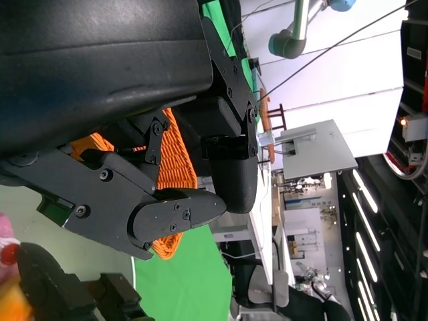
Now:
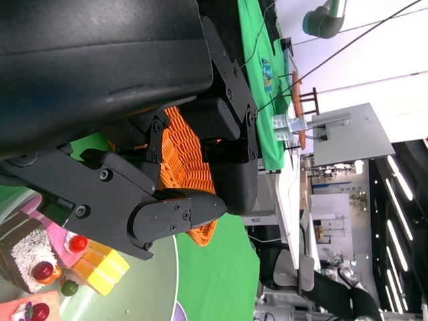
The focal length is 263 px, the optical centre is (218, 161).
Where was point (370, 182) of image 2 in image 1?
[339, 197]
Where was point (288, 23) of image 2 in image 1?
[255, 44]
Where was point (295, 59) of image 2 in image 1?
[263, 77]
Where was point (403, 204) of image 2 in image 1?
[370, 217]
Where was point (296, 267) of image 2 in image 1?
[270, 283]
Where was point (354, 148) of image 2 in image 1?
[321, 162]
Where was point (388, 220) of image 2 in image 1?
[357, 232]
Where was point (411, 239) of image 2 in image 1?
[379, 250]
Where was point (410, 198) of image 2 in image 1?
[376, 211]
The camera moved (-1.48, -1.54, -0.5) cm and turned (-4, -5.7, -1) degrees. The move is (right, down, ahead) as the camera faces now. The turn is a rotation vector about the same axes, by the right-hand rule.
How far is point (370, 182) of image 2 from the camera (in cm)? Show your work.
Same point in image 1: (339, 197)
Lens distortion: small
With the camera's turn undone = (339, 197) rotated by (4, 5.7, 1) degrees = (371, 182)
Parallax in x = 371 − 370 = 1 px, too small to triangulate
Depth ≈ 448.7 cm
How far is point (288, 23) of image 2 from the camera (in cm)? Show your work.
Same point in image 1: (255, 44)
Lens distortion: small
With the camera's turn undone = (255, 44) rotated by (4, 5.7, 1) degrees = (286, 20)
Parallax in y = 20 − 23 = -3 px, too small to triangulate
Depth ≈ 165.8 cm
